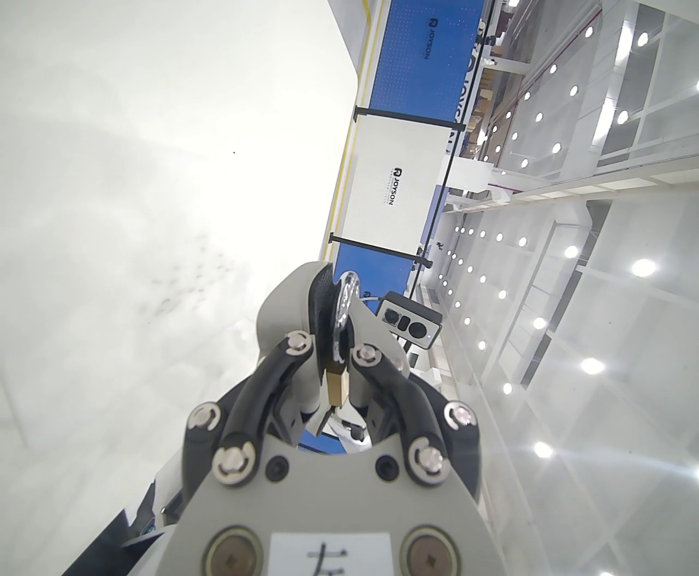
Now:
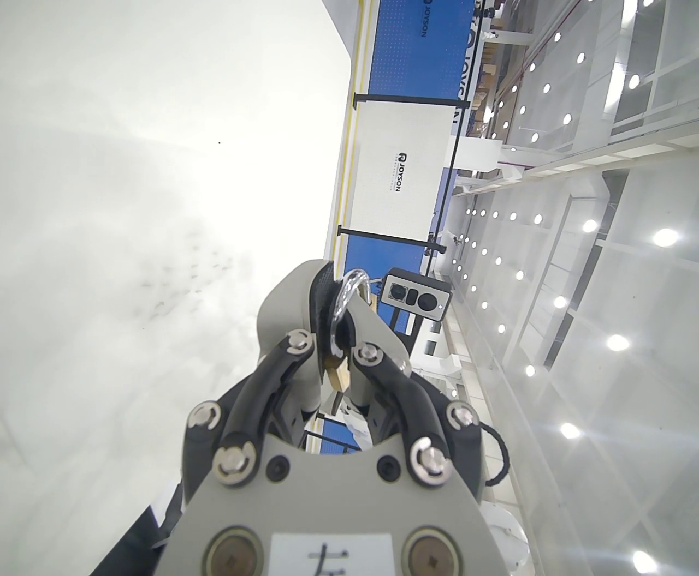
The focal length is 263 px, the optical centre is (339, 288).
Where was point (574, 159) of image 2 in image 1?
[560, 186]
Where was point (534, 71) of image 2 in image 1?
[529, 100]
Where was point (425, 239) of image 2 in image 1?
[413, 252]
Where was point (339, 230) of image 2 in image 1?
[331, 238]
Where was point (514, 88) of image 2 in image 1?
[508, 115]
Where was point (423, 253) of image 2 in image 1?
[411, 267]
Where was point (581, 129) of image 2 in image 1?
[569, 158]
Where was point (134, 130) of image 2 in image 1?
[161, 135]
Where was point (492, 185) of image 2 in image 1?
[481, 205]
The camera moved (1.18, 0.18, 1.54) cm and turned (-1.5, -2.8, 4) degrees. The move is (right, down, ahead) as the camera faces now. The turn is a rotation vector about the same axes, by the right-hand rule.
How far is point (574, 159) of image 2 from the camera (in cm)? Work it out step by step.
Match in image 1: (560, 186)
Lens distortion: too large to triangulate
Depth ≈ 360.1 cm
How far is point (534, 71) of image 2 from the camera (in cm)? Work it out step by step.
Match in image 1: (529, 100)
Lens distortion: too large to triangulate
Depth ≈ 467.0 cm
